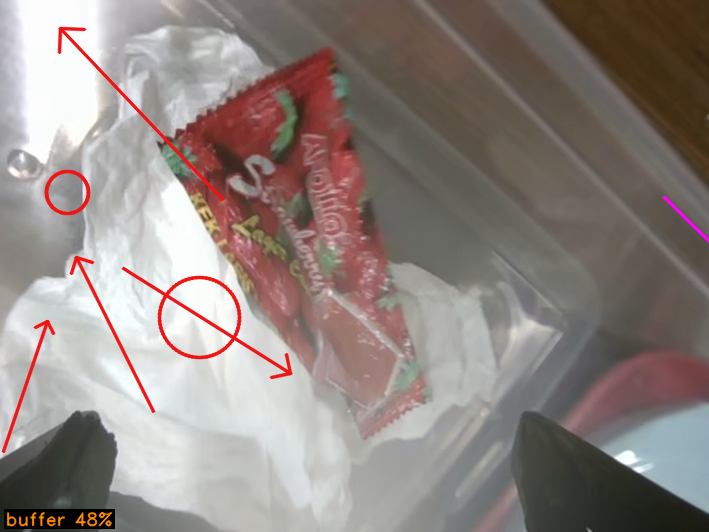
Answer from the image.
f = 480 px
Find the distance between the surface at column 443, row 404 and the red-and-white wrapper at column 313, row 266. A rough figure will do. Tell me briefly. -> Roughly 4 inches.
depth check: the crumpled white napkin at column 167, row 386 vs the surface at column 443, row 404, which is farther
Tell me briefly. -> It would be the surface at column 443, row 404.
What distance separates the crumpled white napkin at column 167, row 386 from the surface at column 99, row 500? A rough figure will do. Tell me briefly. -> Roughly 2 inches in a straight line.
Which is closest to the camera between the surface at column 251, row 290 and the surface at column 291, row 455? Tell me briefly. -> Looks like the surface at column 251, row 290.
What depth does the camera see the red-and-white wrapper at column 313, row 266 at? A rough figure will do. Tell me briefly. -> It's about 6 inches away.
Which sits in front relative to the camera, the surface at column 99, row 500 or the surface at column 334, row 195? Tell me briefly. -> It looks like the surface at column 99, row 500 is nearer.
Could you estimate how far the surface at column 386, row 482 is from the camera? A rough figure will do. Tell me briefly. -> Around 8 inches.
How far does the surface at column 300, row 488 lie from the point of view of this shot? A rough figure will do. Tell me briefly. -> 6 inches or so.
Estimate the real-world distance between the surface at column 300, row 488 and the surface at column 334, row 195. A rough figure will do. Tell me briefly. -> That's roughly 4 inches.
